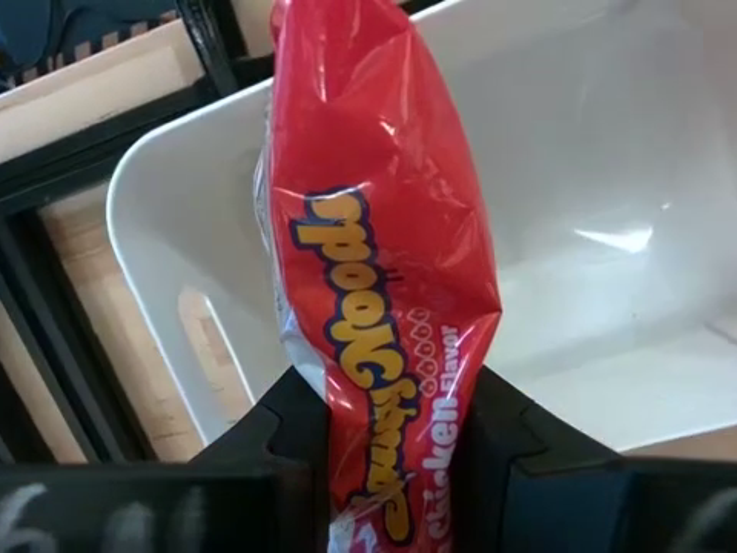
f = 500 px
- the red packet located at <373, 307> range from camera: 0.076 metres
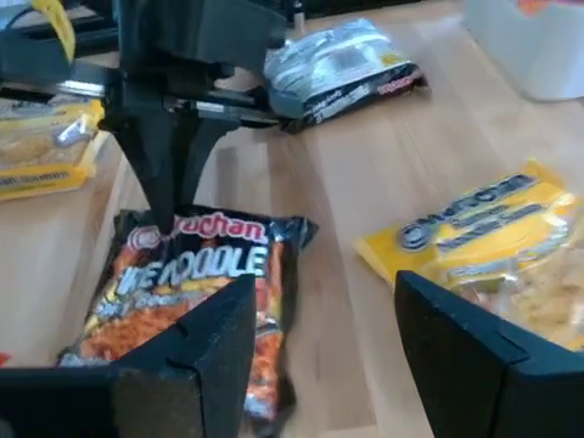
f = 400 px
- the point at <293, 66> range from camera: 0.368 metres
